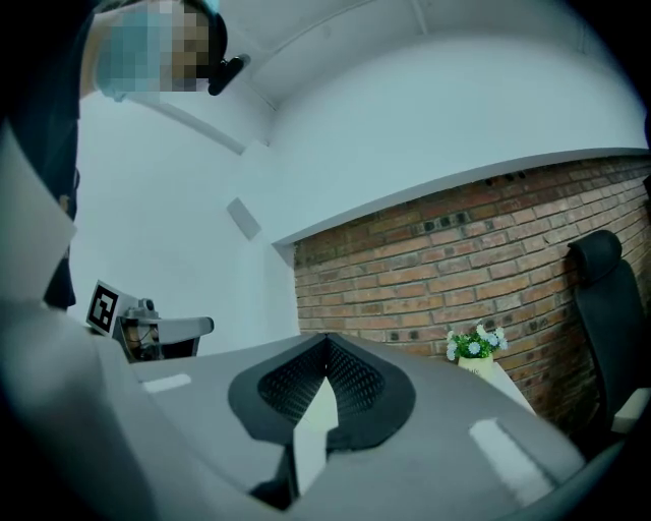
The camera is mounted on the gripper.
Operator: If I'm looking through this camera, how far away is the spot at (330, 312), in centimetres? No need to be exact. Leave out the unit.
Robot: 73
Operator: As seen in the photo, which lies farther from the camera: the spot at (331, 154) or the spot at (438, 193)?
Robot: spot at (331, 154)
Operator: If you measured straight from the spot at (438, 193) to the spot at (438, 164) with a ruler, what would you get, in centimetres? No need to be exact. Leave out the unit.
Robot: 15
